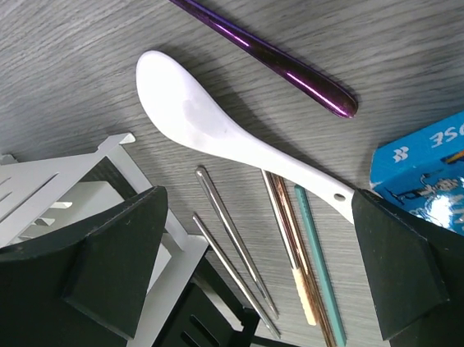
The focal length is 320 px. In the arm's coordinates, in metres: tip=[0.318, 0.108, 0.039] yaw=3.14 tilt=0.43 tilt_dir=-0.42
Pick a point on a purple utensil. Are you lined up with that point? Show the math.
Purple utensil: at (323, 90)
Where the gripper would land: (270, 171)
Gap right in the image: about 0.020 m
Gap up in the image: about 0.046 m
Image right, in the arm's axes = (cos(yaw), sin(yaw)) = (cos(3.14), sin(3.14)) = (-1.000, 0.002)
Image up, in the arm's axes = (-sin(yaw), cos(yaw)) = (-0.002, -1.000)
Move = gap right * image right + gap up * image up = 0.020 * (-1.000, 0.002) + 0.046 * (-0.002, -1.000) = (-0.020, -0.046) m
Target = tip + move = (0.318, 0.108) + (-0.020, -0.046) = (0.298, 0.062) m
Length of the move = sqrt((-0.020)^2 + (-0.046)^2) = 0.050 m
Lined up (within 0.02 m)? 0.050 >= 0.02, so no
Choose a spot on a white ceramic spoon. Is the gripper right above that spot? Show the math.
White ceramic spoon: at (179, 107)
Where the gripper would land: (270, 171)
Gap right in the image: about -0.041 m
Gap up in the image: about 0.032 m
Image right, in the arm's axes = (cos(yaw), sin(yaw)) = (cos(3.14), sin(3.14)) = (-1.000, 0.002)
Image up, in the arm's axes = (-sin(yaw), cos(yaw)) = (-0.002, -1.000)
Move = gap right * image right + gap up * image up = -0.041 * (-1.000, 0.002) + 0.032 * (-0.002, -1.000) = (0.041, -0.032) m
Target = tip + move = (0.318, 0.108) + (0.041, -0.032) = (0.359, 0.076) m
Length of the move = sqrt(0.041^2 + (-0.032)^2) = 0.052 m
Lined up (within 0.02 m)? 0.052 >= 0.02, so no
